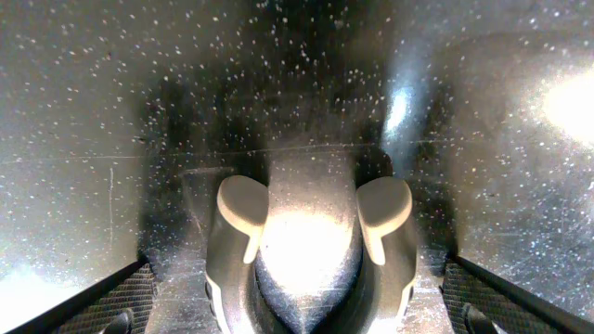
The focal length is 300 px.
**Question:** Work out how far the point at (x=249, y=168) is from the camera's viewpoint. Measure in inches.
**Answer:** 3.0 in

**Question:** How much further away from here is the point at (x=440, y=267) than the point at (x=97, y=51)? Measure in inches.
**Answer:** 1.3 in

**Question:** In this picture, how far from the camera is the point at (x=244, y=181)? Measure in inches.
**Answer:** 2.9 in

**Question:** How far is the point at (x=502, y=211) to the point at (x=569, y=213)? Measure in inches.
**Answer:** 0.7 in

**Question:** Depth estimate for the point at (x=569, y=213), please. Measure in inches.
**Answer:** 3.3 in

